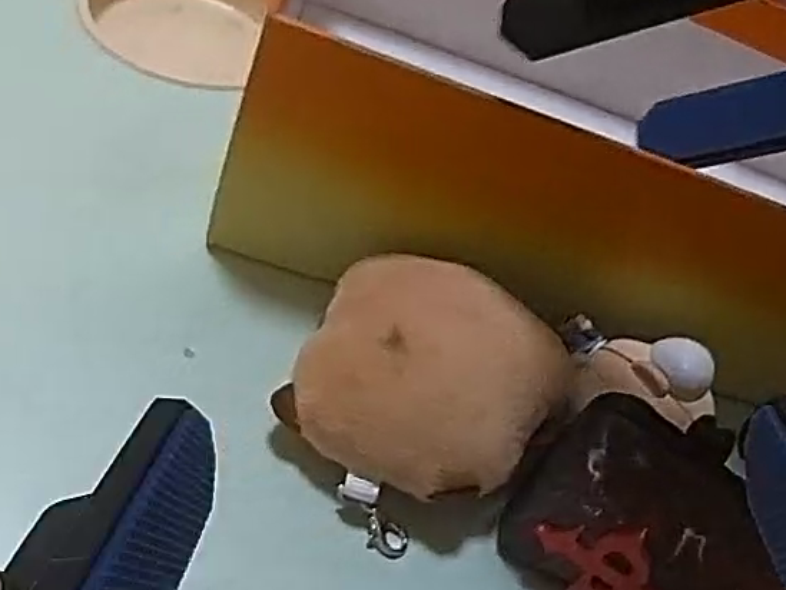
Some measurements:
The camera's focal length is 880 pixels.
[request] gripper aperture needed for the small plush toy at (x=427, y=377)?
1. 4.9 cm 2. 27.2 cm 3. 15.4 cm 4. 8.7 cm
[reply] 1.
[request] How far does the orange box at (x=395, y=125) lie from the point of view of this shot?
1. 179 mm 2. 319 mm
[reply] 1.
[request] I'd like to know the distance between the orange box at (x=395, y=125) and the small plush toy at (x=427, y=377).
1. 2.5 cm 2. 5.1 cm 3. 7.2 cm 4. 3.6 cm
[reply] 2.
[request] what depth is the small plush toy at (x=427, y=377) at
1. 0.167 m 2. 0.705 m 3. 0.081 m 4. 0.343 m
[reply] 1.
